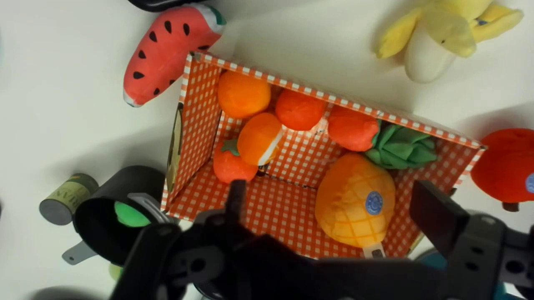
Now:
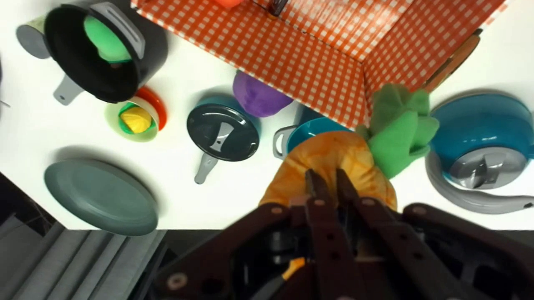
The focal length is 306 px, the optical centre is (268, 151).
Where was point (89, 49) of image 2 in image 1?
[109, 216]
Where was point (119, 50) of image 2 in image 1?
[143, 222]
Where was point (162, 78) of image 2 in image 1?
hidden
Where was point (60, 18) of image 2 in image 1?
[93, 201]
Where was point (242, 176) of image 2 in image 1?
out of view
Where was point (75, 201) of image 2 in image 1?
out of view
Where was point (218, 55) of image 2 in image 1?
hidden
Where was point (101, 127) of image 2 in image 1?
[95, 270]
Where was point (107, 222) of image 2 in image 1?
out of view
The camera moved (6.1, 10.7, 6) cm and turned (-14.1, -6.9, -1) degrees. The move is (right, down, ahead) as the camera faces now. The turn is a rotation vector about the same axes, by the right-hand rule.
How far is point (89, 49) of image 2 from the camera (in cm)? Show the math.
Match in image 1: (109, 216)
Lens distortion: small
Without the rotation = (109, 216) rotated by (14.1, 6.9, 1) degrees = (156, 136)
Shift in y = 136 − 49 = 87 px
Pixels from centre = 136 − 151 = -15 px
Depth = (focal length × move down − pixels from centre × move ahead) / shift = (306 × 10.7 − (-15) × 6) / 87 = (3274.2 − (-90)) / 87 = 3364.2 / 87 = 38.7 cm
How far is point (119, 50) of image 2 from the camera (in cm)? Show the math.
Match in image 1: (143, 222)
Lens distortion: small
Without the rotation = (143, 222) rotated by (14.1, 6.9, 1) degrees = (186, 142)
Shift in y = 142 − 50 = 92 px
Pixels from centre = 142 − 151 = -9 px
Depth = (focal length × move down − pixels from centre × move ahead) / shift = (306 × 10.7 − (-9) × 6) / 92 = (3274.2 − (-54)) / 92 = 3328.2 / 92 = 36.2 cm
